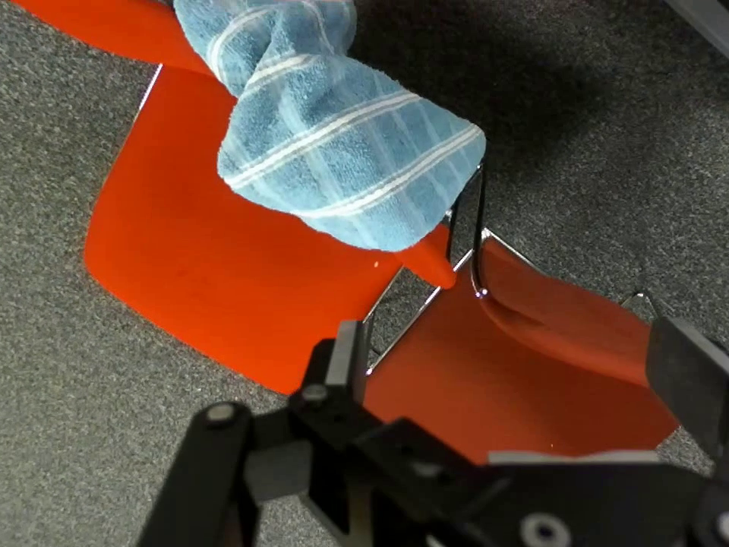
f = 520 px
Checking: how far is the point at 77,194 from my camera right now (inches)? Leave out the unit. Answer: 52.2
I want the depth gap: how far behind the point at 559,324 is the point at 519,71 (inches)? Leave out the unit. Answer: 22.9
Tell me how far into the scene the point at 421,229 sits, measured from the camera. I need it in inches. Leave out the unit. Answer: 16.0
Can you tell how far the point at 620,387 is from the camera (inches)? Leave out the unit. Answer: 30.9
